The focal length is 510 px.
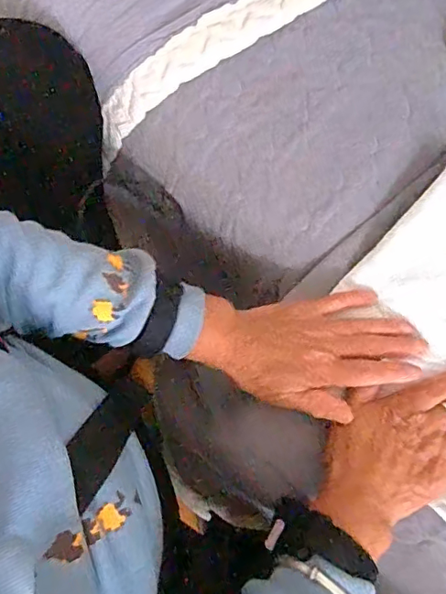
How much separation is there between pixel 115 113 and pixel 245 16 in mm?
161

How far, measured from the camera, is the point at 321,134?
1.638ft

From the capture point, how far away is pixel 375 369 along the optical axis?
0.43 metres

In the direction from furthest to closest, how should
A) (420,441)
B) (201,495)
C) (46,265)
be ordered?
(201,495) → (420,441) → (46,265)

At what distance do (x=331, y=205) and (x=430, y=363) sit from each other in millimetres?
169

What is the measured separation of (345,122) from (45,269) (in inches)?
12.66

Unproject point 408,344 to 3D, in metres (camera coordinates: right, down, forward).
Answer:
(0.156, 0.040, 0.443)

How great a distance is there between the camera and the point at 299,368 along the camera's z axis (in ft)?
1.40

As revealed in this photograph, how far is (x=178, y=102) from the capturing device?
507mm

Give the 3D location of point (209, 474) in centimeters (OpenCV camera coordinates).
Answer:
(-1.4, 16.2, 47.1)

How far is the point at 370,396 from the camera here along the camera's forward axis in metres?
0.43

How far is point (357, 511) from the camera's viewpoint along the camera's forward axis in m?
0.37

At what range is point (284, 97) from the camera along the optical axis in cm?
50.2

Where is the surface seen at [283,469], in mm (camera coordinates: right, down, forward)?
(52, 151, 455)

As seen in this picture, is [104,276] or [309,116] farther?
[309,116]

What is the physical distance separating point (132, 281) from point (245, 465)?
20.2 centimetres

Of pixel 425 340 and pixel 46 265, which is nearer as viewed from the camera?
pixel 46 265

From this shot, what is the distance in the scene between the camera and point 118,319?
0.38 meters

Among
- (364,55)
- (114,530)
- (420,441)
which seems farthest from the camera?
(364,55)

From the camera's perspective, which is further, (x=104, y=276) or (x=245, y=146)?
(x=245, y=146)

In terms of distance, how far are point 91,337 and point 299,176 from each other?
9.83 inches

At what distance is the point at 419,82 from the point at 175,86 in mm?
239

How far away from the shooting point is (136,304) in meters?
0.38
